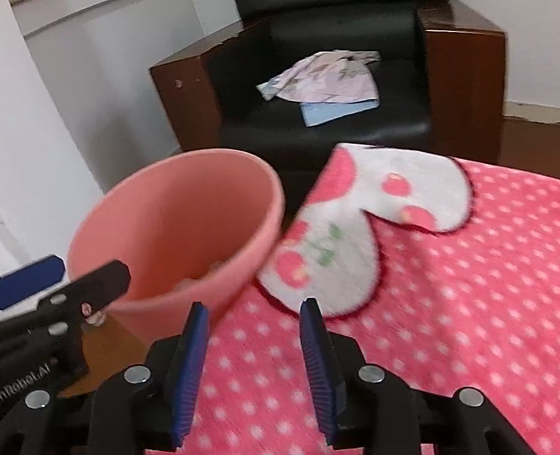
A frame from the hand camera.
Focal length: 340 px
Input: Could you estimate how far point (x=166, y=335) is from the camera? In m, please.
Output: That's 0.268 m.
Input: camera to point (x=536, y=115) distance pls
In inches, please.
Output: 45.5 in.
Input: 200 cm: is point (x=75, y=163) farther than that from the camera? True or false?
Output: false
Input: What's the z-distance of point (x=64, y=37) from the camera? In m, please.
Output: Roughly 0.845 m.
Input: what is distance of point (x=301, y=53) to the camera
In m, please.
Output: Approximately 1.092 m.
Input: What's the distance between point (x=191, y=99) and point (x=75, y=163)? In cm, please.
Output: About 37.0 cm apart.
